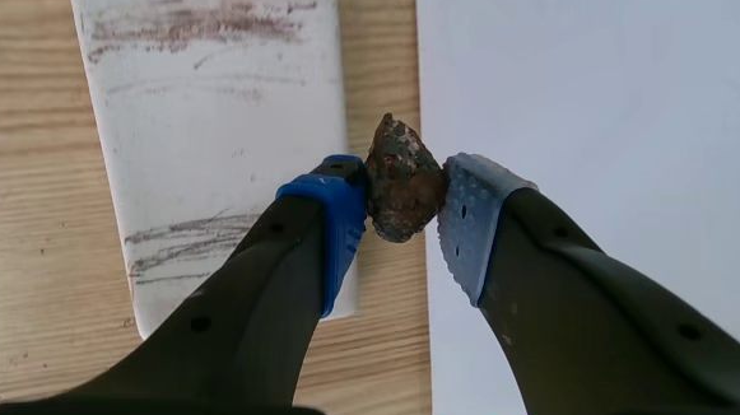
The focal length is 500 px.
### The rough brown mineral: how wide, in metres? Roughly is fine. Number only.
0.02

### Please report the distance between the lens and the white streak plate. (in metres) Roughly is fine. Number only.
0.12

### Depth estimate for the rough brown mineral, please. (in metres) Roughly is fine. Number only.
0.13

